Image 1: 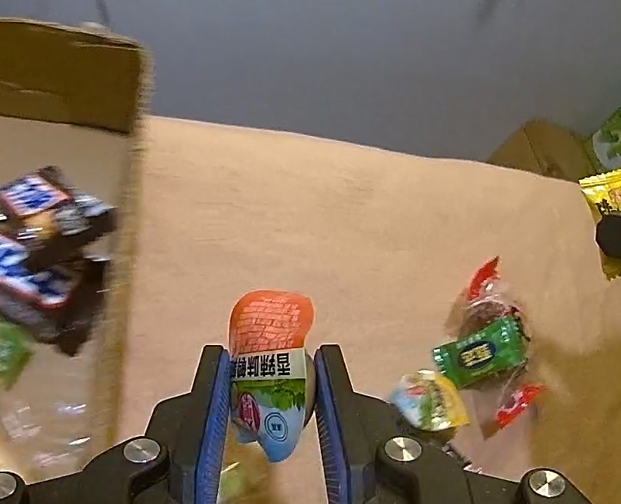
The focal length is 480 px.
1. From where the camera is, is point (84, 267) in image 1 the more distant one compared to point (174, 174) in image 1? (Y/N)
N
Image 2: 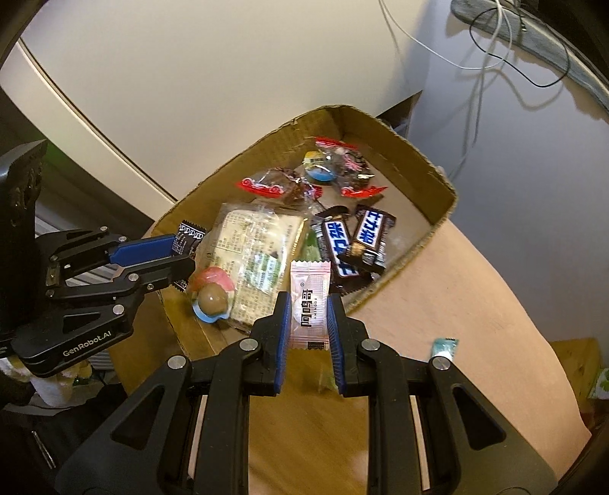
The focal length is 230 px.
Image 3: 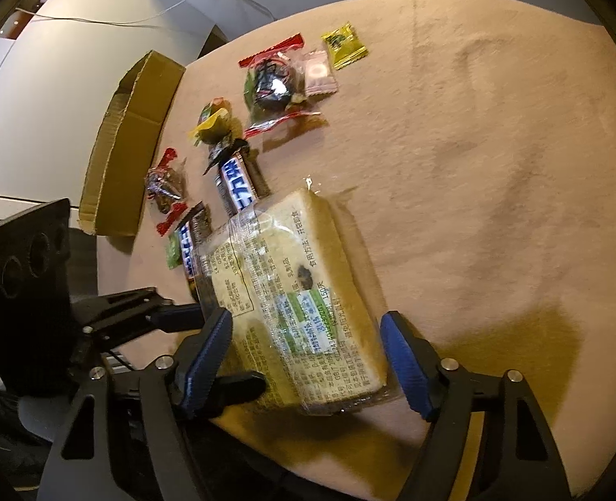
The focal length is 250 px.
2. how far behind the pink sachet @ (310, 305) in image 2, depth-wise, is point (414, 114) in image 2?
Roughly 44.3 centimeters.
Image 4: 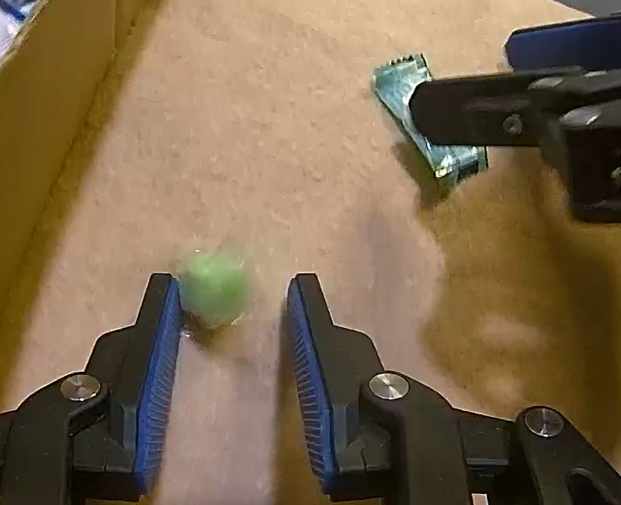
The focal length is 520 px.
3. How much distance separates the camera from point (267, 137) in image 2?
The depth is 21.7 centimeters.
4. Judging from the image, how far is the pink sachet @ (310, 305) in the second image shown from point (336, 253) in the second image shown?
approx 8.8 centimeters
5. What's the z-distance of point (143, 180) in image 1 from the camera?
I'd estimate 22.2 centimeters.
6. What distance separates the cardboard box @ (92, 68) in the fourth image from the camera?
12.2 centimeters.
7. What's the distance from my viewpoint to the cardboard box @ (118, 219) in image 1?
About 16.4 centimeters from the camera.
